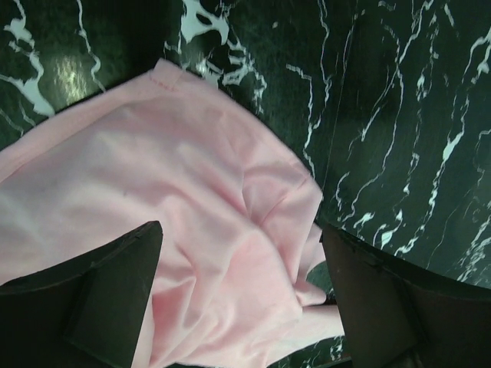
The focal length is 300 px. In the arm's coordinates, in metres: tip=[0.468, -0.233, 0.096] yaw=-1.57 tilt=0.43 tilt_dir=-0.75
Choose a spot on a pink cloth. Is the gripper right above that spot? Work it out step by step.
Pink cloth: pixel (161, 149)
Where the gripper would land: (217, 171)
Offset right in the image ≈ -0.033 m
Offset up in the image ≈ 0.019 m
Image right, in the arm's axes = (cos(yaw), sin(yaw)) = (cos(-1.57), sin(-1.57)) = (0.001, -1.000)
Image up, in the arm's axes = (-sin(yaw), cos(yaw)) = (1.000, 0.001)
Move = offset right × image right + offset up × image up = -0.033 × (0.001, -1.000) + 0.019 × (1.000, 0.001) = (0.019, 0.033) m
New position = tip + move = (0.468, -0.233) + (0.019, 0.033) = (0.487, -0.200) m
Distance to move = √(0.019² + 0.033²) = 0.038 m
Lined up (within 0.02 m)? 0.038 ≥ 0.02, so no
